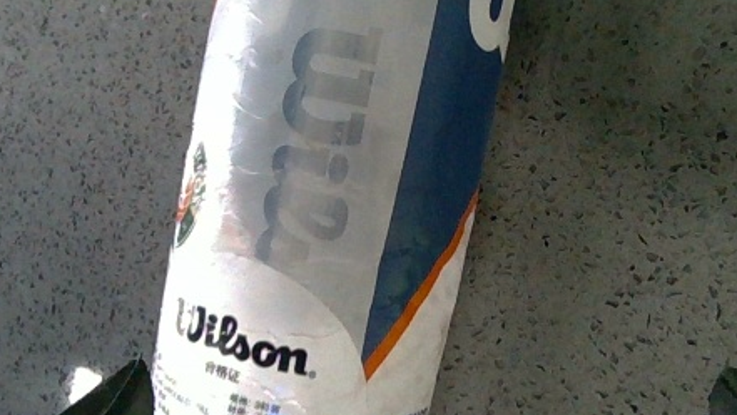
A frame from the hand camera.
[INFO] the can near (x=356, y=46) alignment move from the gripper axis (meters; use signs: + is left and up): [0.009, 0.035]
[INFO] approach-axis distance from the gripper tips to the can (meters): 0.060
